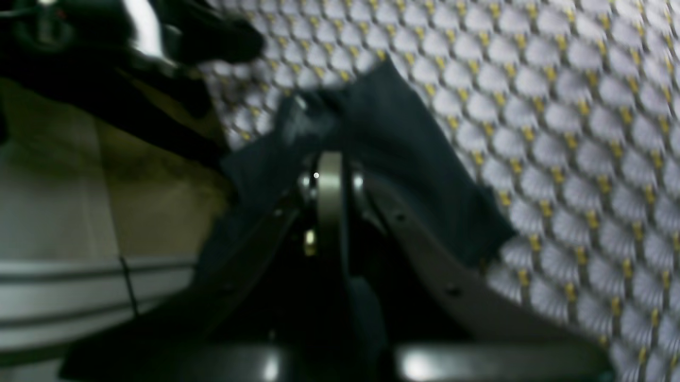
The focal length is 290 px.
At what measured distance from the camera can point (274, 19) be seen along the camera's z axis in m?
0.310

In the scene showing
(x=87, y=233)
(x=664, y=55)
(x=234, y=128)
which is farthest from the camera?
(x=87, y=233)

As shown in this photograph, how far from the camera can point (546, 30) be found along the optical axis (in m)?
0.230

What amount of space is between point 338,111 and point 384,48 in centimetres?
7.4

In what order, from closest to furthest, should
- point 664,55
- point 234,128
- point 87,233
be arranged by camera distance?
1. point 664,55
2. point 234,128
3. point 87,233

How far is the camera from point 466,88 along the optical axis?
0.241 m

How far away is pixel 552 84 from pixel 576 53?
2.9 cm

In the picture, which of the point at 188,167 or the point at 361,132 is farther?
the point at 188,167

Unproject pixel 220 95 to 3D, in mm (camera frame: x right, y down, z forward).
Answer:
(-130, -104, 314)

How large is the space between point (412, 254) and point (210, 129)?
47.01 inches

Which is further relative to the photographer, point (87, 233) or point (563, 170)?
point (87, 233)

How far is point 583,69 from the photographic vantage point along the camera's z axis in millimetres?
218

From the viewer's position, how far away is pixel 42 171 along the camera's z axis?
1087mm

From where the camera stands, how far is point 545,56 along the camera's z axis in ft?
0.744

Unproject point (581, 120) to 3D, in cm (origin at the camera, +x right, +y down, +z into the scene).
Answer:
(17.8, -5.2, 21.3)

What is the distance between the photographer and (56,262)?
20.5 cm

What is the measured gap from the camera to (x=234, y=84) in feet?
1.025

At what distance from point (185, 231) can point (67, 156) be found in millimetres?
617

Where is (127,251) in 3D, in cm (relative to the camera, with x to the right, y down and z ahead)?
(-86.7, 24.4, 117.7)

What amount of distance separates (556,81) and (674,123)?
0.078 meters

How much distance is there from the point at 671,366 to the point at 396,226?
0.240 m

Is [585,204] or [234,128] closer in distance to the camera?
[585,204]

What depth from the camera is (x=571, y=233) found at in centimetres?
20.4
